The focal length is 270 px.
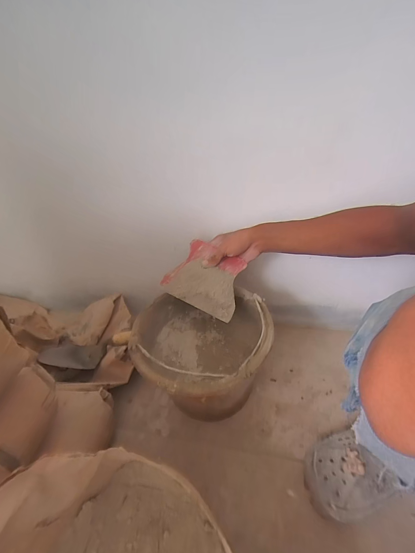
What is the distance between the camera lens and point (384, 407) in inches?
6.73

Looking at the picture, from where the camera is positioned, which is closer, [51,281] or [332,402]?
[332,402]

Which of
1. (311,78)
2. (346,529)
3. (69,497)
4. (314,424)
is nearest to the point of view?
(311,78)

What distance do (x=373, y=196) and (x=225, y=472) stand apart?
540 mm

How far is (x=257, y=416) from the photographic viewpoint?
1.810 ft

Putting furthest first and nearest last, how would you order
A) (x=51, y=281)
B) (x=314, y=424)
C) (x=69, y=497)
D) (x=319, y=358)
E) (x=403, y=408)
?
(x=51, y=281)
(x=319, y=358)
(x=314, y=424)
(x=69, y=497)
(x=403, y=408)

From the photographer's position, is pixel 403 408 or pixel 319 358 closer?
pixel 403 408

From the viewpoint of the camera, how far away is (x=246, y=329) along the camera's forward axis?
568 millimetres

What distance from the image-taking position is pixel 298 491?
1.445 ft

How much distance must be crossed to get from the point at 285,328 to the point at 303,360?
0.321ft

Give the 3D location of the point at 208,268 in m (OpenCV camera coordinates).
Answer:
(0.003, -0.017, 0.571)

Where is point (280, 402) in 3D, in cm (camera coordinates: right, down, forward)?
(15.6, 27.0, 57.3)

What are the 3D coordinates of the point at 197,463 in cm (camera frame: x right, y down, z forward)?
(-1.8, 33.7, 48.5)

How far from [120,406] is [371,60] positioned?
72.1 cm

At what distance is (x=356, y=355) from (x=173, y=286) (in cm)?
40.7

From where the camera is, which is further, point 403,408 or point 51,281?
point 51,281

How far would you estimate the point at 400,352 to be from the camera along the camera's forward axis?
162 millimetres

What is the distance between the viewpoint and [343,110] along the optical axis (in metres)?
0.299

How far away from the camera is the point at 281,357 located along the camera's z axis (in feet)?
2.185

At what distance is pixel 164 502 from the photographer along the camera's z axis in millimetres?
406

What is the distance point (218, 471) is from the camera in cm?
47.1

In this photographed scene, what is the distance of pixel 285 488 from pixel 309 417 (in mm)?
142

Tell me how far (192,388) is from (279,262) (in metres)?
0.354
